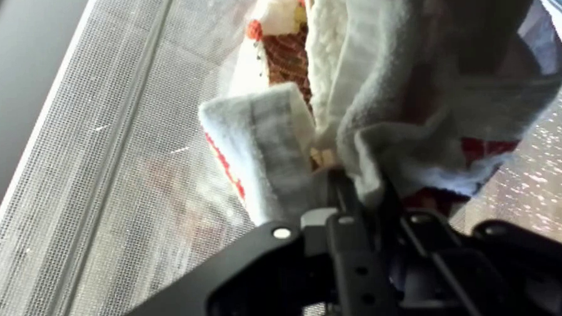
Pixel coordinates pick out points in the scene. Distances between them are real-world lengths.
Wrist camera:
point (377, 170) to point (109, 79) straight line = 27 centimeters.
point (451, 162) to point (377, 272) straight line = 8 centimeters.
point (411, 233) to point (375, 296) straight line = 4 centimeters.
camera range to point (109, 79) = 35 centimeters.
point (377, 272)/point (411, 233) closer to camera = Point (377, 272).
estimated depth of point (403, 137) = 15 centimeters.
farther one between point (375, 296) and point (451, 162) = Point (451, 162).
